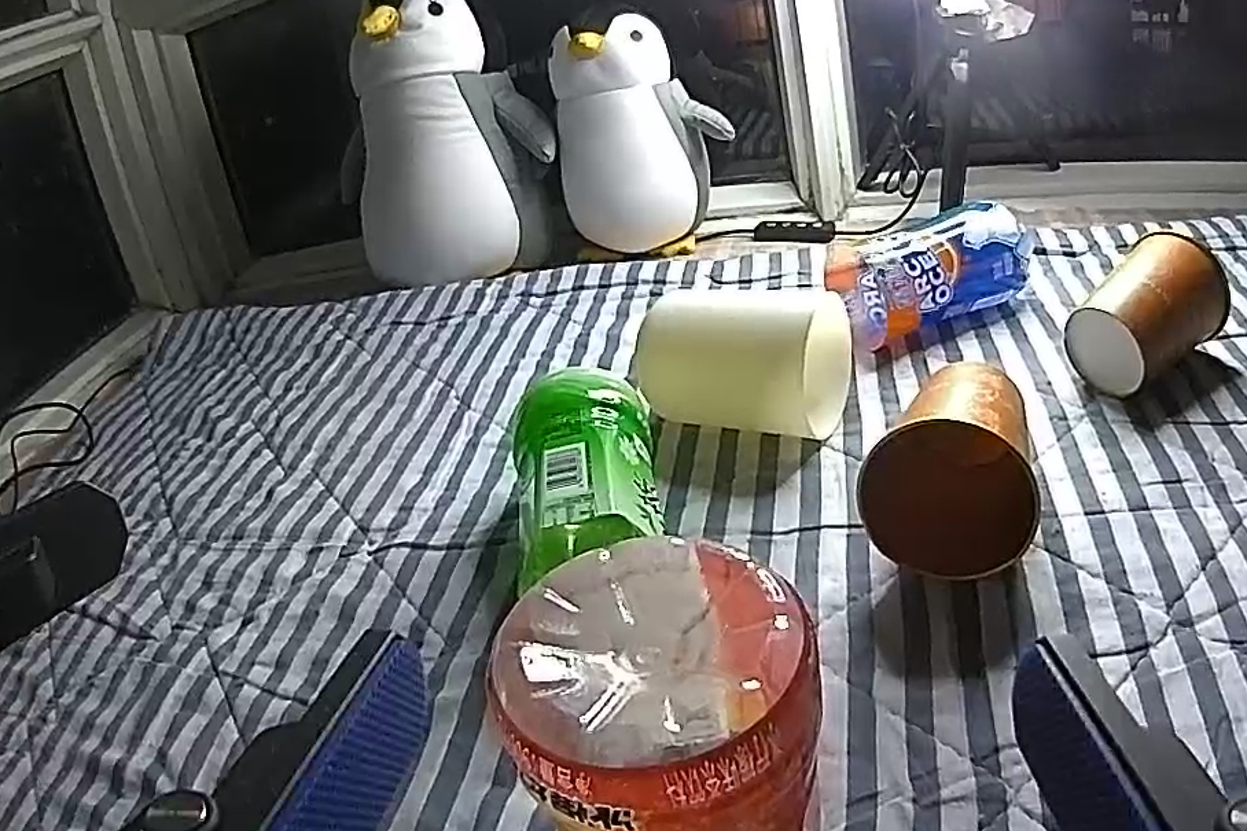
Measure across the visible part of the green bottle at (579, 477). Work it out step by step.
Actual span ≈ 5.9 cm
Edges: (518, 481), (653, 474)
Span in pixels = √((653 - 518)² + (481 - 474)²) = 135 px
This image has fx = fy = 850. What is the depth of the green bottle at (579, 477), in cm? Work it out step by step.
Distance from the camera = focal length · actual span / span in pixels = 850 · 5.9 / 135 = 37.1 cm
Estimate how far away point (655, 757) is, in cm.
17.9
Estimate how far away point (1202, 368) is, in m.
0.431
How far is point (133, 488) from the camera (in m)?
0.506
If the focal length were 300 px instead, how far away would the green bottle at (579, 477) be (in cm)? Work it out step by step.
Distance from the camera = focal length · actual span / span in pixels = 300 · 5.9 / 135 = 13.1 cm
